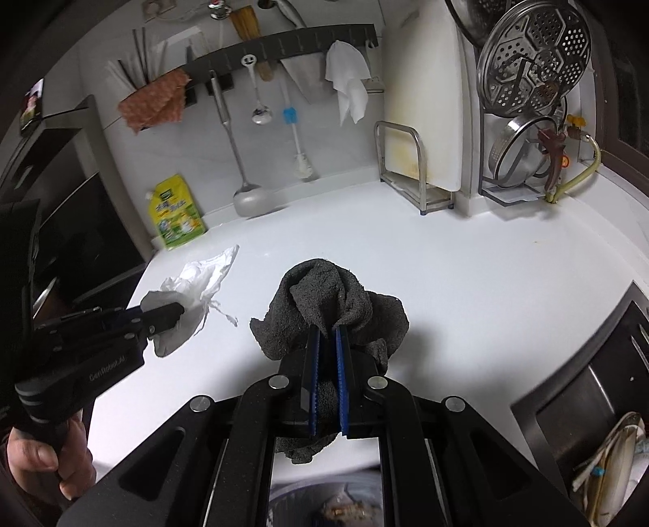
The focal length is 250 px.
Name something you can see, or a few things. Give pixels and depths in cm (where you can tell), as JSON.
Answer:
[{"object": "grey cloth", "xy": [325, 292], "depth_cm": 13.0}, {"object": "steel sink", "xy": [588, 389]}]

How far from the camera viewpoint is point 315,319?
124mm

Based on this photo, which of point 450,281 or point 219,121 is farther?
point 219,121

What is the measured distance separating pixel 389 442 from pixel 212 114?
63.5cm

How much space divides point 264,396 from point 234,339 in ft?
0.893

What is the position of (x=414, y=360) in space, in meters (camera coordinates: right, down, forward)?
(0.095, 0.090, 0.246)

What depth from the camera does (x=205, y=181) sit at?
1.776 ft

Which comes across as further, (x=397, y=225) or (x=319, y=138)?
(x=319, y=138)

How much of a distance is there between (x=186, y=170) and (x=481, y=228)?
2.203 ft

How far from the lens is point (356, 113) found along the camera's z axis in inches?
17.29

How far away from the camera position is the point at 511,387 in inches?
7.39

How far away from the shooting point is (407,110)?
1.278 ft

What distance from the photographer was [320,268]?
0.135 m

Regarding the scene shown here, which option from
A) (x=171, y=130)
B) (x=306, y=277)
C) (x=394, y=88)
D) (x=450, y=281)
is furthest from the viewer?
(x=171, y=130)

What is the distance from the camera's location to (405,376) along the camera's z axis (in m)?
0.235

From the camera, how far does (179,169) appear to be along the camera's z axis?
0.505 meters

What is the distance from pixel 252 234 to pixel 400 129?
382 mm

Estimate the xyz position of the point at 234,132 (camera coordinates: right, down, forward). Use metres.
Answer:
(-0.212, -0.332, 0.478)
